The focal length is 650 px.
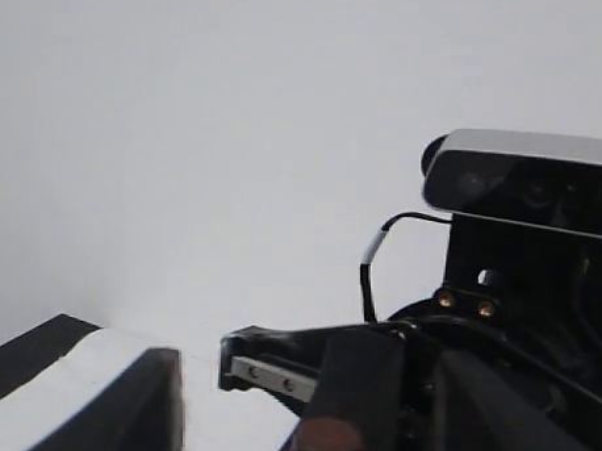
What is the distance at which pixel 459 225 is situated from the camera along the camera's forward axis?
223mm

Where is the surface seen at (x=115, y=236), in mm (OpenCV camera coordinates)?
(-217, 12, 755)

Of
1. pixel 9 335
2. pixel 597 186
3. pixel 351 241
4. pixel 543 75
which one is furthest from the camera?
pixel 9 335

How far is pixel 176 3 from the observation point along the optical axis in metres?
0.643

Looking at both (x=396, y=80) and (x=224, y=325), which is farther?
(x=224, y=325)

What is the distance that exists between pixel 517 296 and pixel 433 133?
407 millimetres

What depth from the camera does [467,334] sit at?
0.629ft

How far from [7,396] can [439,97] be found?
520 millimetres

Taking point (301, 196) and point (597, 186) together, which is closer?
point (597, 186)

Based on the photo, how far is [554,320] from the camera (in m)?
0.220

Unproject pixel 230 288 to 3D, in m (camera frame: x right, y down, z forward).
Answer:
(-0.080, 0.072, 0.734)

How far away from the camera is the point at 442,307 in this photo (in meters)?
0.203

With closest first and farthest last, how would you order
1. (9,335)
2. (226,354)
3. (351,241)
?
(226,354) → (351,241) → (9,335)

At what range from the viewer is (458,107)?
0.598m

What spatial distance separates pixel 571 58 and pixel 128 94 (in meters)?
0.434

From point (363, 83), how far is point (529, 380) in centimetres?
47.6

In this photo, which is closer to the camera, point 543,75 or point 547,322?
point 547,322

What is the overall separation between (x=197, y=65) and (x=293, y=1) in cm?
11.9

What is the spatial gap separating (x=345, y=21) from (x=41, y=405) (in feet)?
1.574

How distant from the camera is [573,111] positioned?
0.571 meters

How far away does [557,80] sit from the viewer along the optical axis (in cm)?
56.5

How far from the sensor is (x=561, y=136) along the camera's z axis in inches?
8.03

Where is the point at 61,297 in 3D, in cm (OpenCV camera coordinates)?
(-30.0, 9.0, 81.2)
